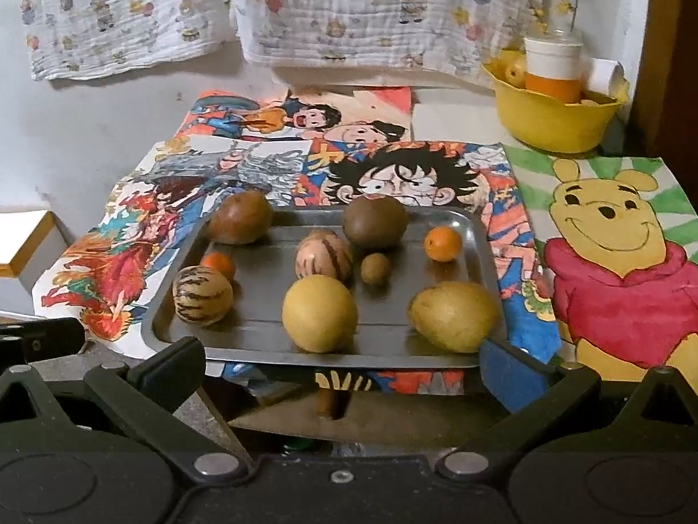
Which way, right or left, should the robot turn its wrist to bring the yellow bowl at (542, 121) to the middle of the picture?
right

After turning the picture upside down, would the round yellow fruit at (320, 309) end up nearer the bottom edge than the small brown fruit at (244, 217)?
no

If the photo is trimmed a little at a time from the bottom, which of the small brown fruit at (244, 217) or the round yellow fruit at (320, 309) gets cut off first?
the round yellow fruit

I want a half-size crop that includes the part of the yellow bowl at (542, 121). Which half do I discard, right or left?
left

